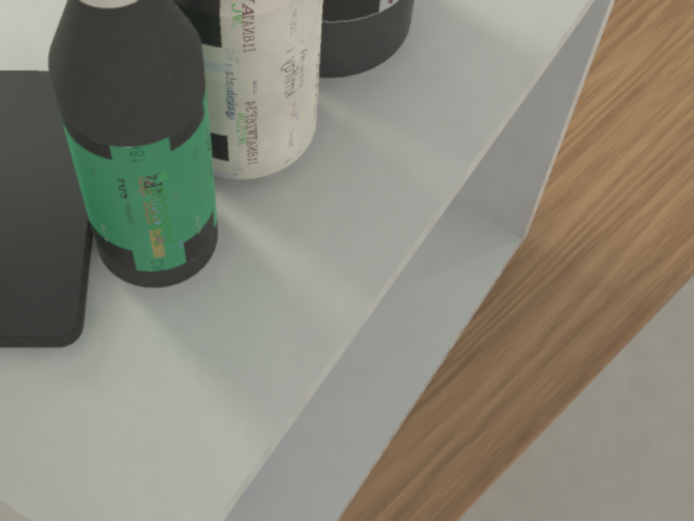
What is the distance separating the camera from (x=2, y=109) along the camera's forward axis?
51.4 cm

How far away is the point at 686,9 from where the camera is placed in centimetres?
101.9

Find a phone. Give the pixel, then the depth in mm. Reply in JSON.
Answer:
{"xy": [6, 222], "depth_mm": 482}

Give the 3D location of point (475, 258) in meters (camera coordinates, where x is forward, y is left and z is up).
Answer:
(0.857, -0.099, 0.001)

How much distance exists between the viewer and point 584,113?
3.123 ft

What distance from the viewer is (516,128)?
77.4cm

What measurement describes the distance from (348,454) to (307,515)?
5.2cm

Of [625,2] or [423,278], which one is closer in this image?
[423,278]

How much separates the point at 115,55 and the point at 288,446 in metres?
0.457

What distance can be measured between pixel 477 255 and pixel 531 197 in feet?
0.215

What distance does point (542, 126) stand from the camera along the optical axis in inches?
29.81

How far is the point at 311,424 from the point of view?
78.0cm

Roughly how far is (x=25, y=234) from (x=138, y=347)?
7.4 centimetres

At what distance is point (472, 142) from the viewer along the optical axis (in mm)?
529

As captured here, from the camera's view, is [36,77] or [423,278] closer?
[36,77]

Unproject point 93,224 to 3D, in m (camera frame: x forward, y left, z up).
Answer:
(0.455, 0.105, 0.015)

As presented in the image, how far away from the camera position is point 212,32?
42.0 cm

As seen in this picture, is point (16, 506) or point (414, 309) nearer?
point (16, 506)
